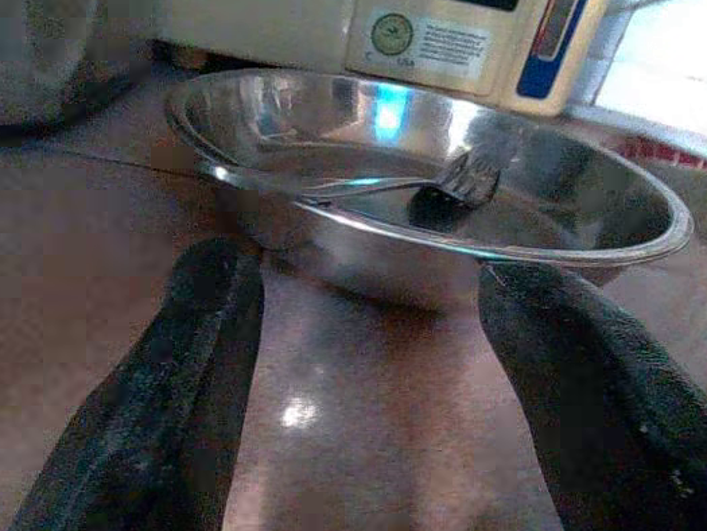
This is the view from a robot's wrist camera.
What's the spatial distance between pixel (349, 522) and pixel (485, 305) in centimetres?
approximately 4.9 cm
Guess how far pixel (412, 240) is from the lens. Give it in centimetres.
approximately 11.7 cm
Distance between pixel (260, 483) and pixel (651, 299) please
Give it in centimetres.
approximately 15.7 cm
